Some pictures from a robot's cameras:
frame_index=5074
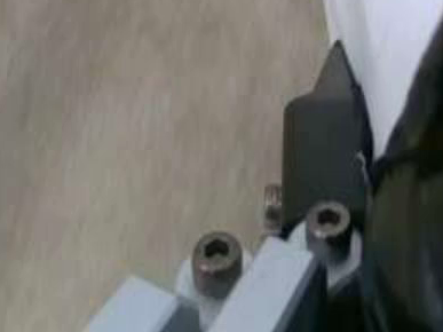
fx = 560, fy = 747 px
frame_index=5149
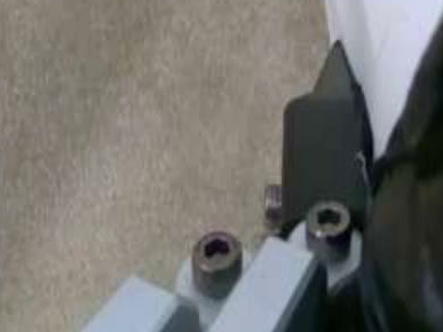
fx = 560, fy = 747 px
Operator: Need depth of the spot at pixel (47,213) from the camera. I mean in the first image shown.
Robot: Around 39.8 cm
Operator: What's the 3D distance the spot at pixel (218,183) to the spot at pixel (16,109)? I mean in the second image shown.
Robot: Around 14.2 cm
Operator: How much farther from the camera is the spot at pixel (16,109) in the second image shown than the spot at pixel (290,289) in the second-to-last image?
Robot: 30.5 cm
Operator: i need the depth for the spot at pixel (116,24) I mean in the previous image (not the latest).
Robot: Around 41.5 cm
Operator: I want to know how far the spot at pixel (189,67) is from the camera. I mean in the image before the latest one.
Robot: Around 42.8 cm
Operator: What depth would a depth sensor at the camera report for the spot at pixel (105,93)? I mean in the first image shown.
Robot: Around 41.1 cm
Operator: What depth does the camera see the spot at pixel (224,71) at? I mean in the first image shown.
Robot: Around 43.6 cm
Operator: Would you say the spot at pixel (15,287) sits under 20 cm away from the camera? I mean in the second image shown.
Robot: Nope
